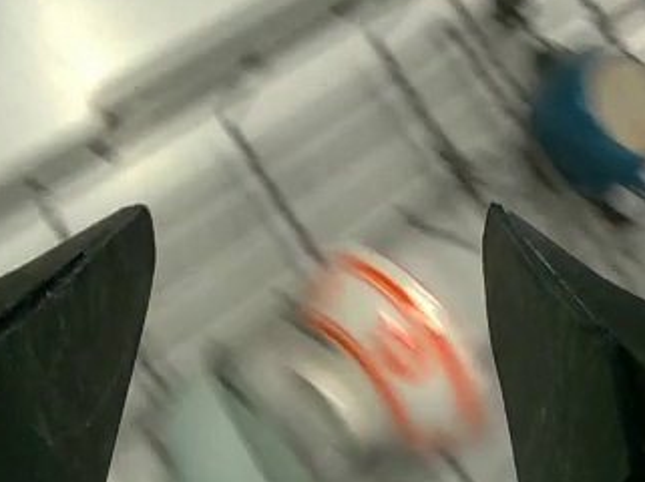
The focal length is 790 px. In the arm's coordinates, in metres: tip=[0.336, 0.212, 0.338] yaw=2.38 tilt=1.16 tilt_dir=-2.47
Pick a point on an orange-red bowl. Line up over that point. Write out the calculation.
Orange-red bowl: pixel (398, 348)
Going straight down, the gripper lands at: (164, 305)
Gap right in the picture: about 0.096 m
Gap up in the picture: about -0.022 m
Picture right, in the arm's axes = (cos(yaw), sin(yaw)) = (cos(2.38), sin(2.38)) = (-0.724, 0.690)
Picture up, in the arm's axes = (-sin(yaw), cos(yaw)) = (-0.690, -0.724)
Move = gap right * picture right + gap up * picture up = 0.096 * (-0.724, 0.690) + (-0.022) * (-0.690, -0.724) = (-0.054, 0.082) m
New position = tip + move = (0.336, 0.212) + (-0.054, 0.082) = (0.282, 0.294) m
Distance to move = sqrt((-0.054)^2 + 0.082^2) = 0.098 m
Lined up before the move (within 0.02 m)? 0.098 >= 0.02, so no
